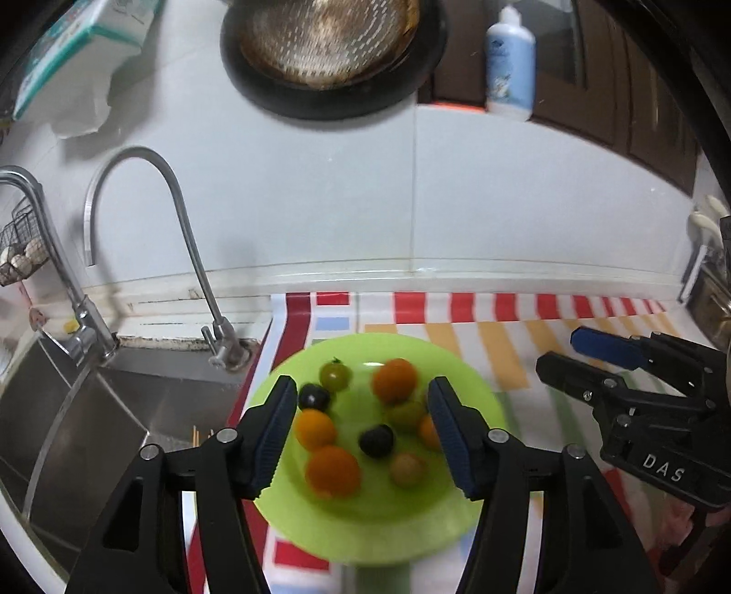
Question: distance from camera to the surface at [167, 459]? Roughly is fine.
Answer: 63 mm.

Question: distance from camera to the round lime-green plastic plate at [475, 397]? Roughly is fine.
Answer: 228 mm.

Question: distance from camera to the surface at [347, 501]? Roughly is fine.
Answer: 172 mm.

